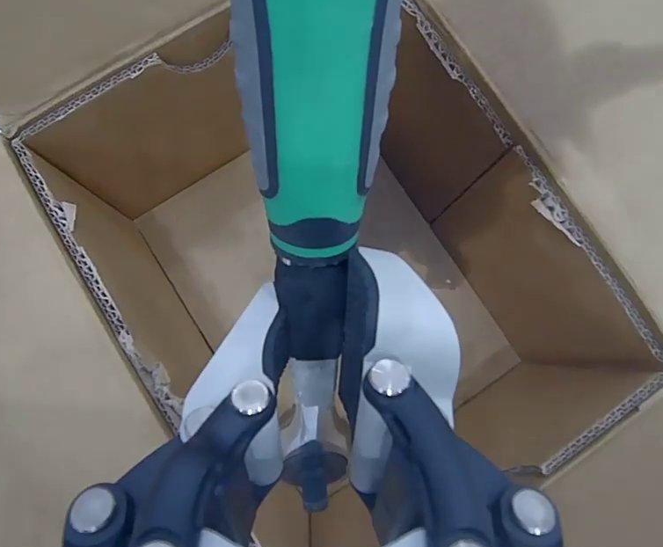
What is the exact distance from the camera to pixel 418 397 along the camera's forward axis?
0.271 ft

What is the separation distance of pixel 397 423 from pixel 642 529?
162mm

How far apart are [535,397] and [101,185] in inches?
13.23

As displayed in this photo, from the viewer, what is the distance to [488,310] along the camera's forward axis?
0.37m

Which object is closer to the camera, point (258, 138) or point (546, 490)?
point (258, 138)

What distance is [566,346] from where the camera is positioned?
28.6 cm

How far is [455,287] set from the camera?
0.37m

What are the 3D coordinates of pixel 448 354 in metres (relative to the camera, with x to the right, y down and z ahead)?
(0.026, 0.019, 0.094)

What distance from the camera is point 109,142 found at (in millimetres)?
261

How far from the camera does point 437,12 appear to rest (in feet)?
0.75

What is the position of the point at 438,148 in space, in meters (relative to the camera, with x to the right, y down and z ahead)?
(0.076, -0.087, 0.300)

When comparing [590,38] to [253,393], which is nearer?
[253,393]

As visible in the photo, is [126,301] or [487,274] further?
[487,274]

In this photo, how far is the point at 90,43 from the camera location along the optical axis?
0.21 meters

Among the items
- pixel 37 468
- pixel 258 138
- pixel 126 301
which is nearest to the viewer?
pixel 258 138

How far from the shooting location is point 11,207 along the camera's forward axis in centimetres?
20.4

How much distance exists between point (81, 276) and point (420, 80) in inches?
9.00

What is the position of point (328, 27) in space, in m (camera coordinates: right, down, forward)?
(-0.001, -0.036, 0.062)

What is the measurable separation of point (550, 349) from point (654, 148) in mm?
159

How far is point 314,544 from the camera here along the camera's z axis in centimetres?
29.0

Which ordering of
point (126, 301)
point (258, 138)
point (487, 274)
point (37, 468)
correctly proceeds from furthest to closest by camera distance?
point (487, 274)
point (126, 301)
point (37, 468)
point (258, 138)

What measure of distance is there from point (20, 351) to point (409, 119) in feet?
0.90

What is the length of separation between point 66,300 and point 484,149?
9.47 inches
